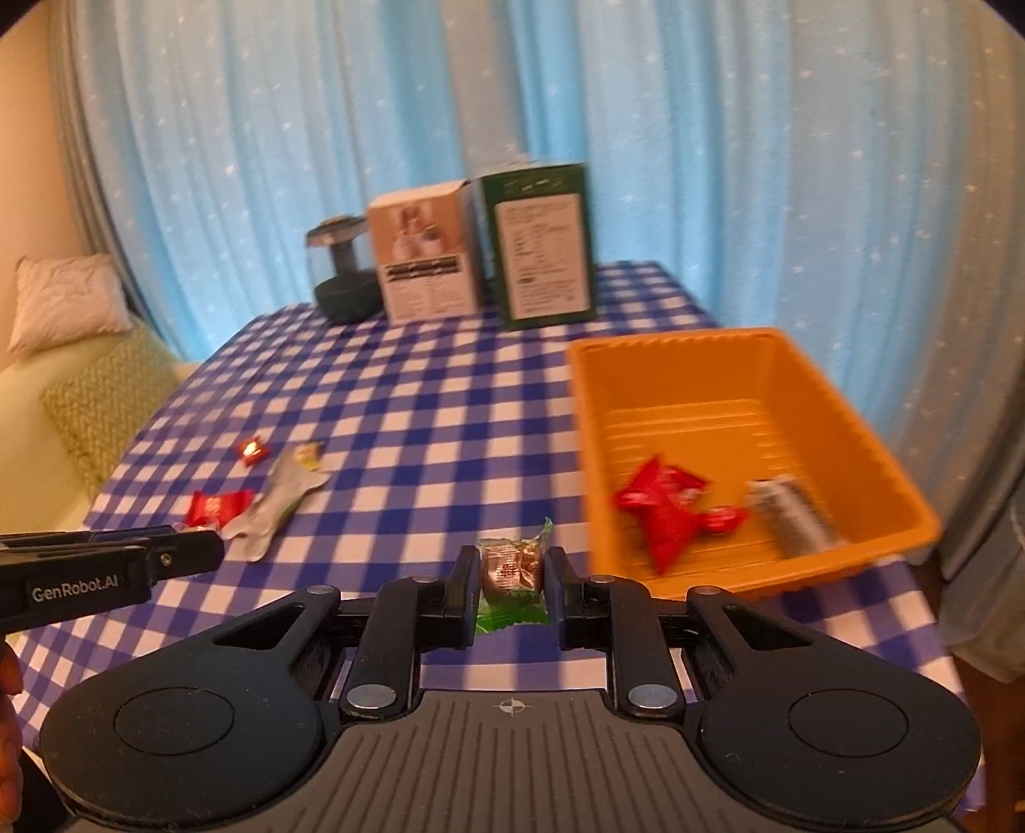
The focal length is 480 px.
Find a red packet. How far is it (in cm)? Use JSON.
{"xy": [659, 507], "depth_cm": 28.8}
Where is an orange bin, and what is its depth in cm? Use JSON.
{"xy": [724, 359], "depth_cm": 41.4}
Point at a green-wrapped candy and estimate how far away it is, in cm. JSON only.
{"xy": [511, 571], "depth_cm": 12.9}
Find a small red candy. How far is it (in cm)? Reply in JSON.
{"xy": [724, 517], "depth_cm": 29.9}
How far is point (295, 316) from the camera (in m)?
0.812
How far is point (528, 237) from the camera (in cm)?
53.3
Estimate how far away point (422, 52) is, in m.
0.700
